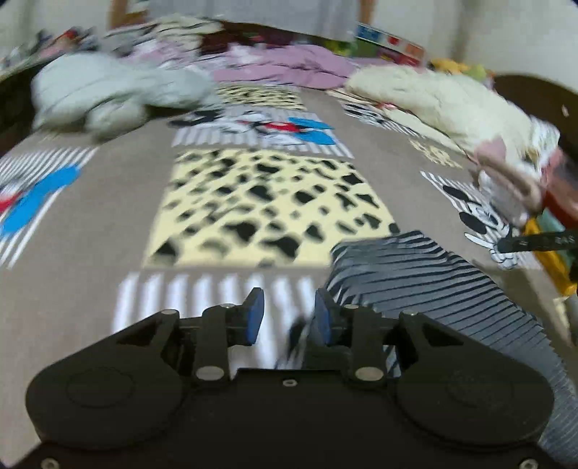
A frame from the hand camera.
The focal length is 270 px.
Input: Find the real distance, not the image one, between the cream blanket located at (432, 98) and the patterned bedspread located at (89, 259).
Output: Roughly 103.9 centimetres.
Input: Is the patterned bedspread located at (89, 259) in front of the cream blanket located at (432, 98), as seen from the camera?
Output: Yep.
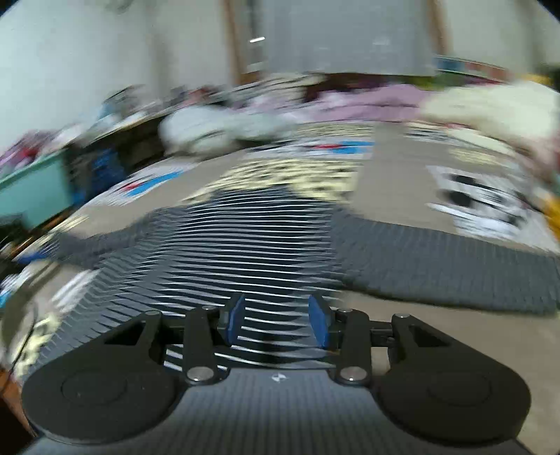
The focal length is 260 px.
Input: Find the real distance, not the image one, between the surface at (363, 233) and the surface at (323, 155).
Output: Roughly 40.3 centimetres.
Input: Is the surface at (323, 155) in front of the surface at (363, 233), as seen from the camera?
Output: Nope.
